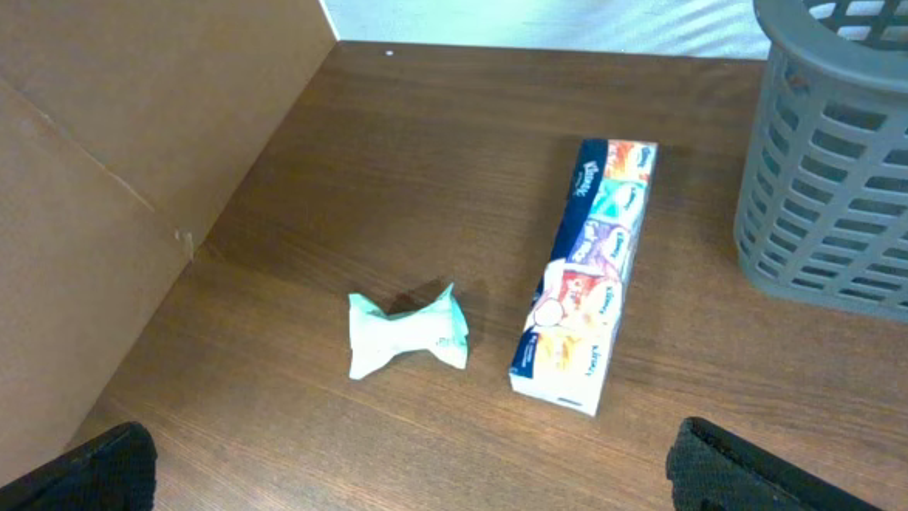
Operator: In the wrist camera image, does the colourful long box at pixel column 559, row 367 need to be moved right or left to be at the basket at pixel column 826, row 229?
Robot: Right
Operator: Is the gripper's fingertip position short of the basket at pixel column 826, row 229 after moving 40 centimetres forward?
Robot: No
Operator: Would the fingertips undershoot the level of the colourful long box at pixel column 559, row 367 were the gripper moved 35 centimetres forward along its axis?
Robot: No
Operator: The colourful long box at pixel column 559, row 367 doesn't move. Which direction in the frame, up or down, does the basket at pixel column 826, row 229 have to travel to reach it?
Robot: Down
